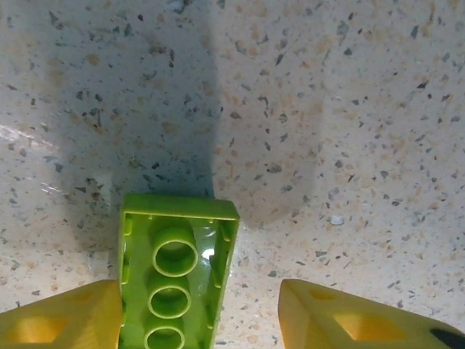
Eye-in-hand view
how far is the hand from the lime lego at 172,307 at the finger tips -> 1.4 cm.
